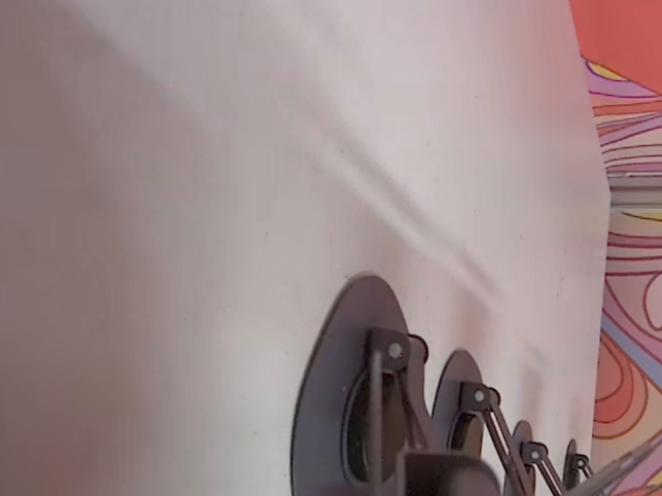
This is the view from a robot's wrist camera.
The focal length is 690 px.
(1) Report the depth value at the surface at (387, 387).
Solution: In this image, the depth of the surface at (387, 387) is roughly 0.211 metres.
(2) Which of these two is further from the camera: the surface at (339, 485), the surface at (38, 443)?
Solution: Of the surface at (339, 485) and the surface at (38, 443), the more distant from the viewpoint is the surface at (339, 485).
(3) quick check: the surface at (407, 354) or the surface at (265, 151) closer to cam?
Solution: Between the surface at (265, 151) and the surface at (407, 354), the nearer to the camera turns out to be the surface at (265, 151).
(4) Out of the surface at (97, 323) and the surface at (362, 288), which one is the farther away?
Solution: Looking at the surface at (97, 323) and the surface at (362, 288), the one further back is the surface at (362, 288).
(5) Between the surface at (387, 387) and the surface at (265, 151), how far is it?
Solution: Straight-line distance, the surface at (265, 151) to the surface at (387, 387): 0.083 metres.
